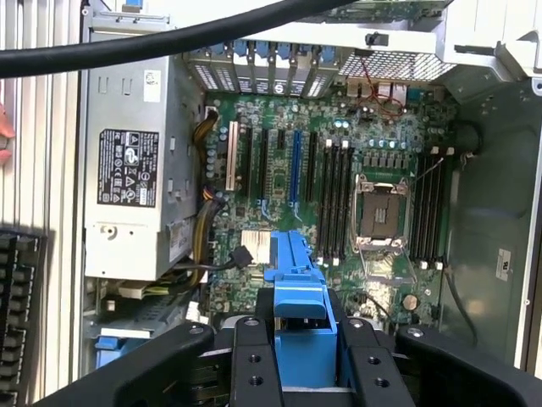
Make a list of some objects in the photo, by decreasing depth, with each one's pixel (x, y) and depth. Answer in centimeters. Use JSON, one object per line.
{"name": "black RAM slot", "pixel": [434, 222], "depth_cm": 44.3}
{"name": "black RAM slot", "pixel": [345, 204], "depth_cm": 43.7}
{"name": "green motherboard", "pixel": [278, 163], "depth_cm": 43.6}
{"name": "black RAM slot", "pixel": [335, 183], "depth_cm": 43.6}
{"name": "black RAM slot", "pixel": [328, 155], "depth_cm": 43.2}
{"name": "black RAM slot", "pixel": [247, 175], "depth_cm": 42.5}
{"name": "black RAM slot", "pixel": [281, 133], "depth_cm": 42.5}
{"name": "black RAM slot", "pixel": [313, 136], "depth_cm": 42.5}
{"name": "black RAM slot", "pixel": [264, 140], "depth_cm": 42.4}
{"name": "black cable connector", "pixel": [240, 256], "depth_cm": 38.4}

